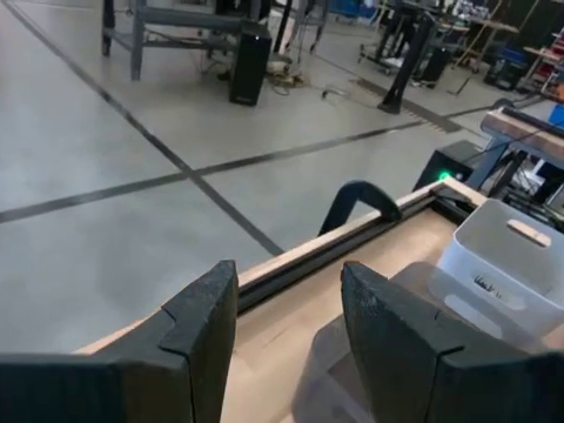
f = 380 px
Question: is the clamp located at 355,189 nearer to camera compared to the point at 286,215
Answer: Yes.

